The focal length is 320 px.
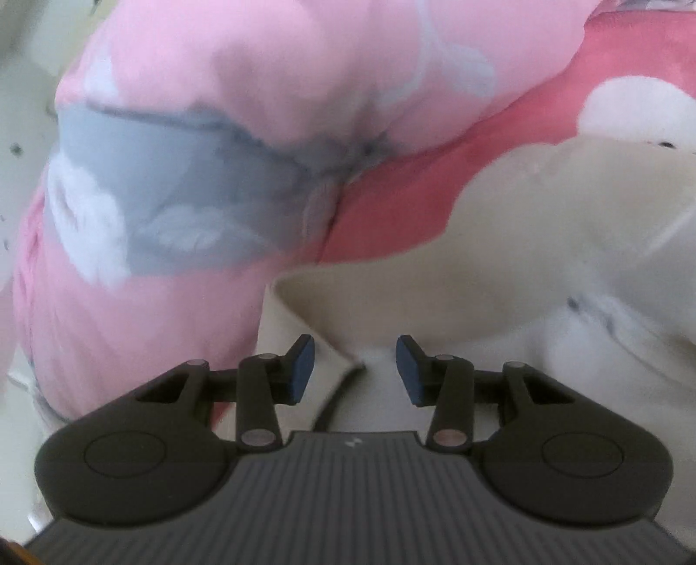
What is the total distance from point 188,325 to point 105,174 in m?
0.102

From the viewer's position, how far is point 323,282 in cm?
17.2

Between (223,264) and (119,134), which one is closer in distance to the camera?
(119,134)

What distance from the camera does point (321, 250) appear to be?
22.8 cm

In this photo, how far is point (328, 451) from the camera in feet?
0.178

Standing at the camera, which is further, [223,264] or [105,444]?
[223,264]

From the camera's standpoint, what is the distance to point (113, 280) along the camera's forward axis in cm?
15.4

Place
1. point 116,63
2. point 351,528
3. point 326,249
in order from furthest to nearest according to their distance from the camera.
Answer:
point 326,249 → point 116,63 → point 351,528

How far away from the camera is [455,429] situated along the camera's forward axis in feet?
0.199

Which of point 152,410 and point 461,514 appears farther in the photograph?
point 152,410

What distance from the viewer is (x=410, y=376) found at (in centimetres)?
10.0

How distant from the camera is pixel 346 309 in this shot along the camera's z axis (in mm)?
159

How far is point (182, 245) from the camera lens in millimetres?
169

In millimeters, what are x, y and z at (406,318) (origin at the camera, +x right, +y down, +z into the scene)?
(23, 19, 143)

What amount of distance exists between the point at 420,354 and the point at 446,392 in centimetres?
2.8

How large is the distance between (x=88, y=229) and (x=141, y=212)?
3.6 cm

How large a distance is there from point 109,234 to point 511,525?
20.4 cm

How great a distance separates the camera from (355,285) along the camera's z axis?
164 millimetres

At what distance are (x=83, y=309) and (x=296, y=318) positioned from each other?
0.143m

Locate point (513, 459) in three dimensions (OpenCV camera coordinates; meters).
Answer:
(0.030, 0.034, 0.048)

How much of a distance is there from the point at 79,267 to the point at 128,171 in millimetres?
69

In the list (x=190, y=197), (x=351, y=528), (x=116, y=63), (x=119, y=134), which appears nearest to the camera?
(x=351, y=528)

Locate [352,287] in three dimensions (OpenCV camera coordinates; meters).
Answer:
(-0.001, 0.006, 0.164)
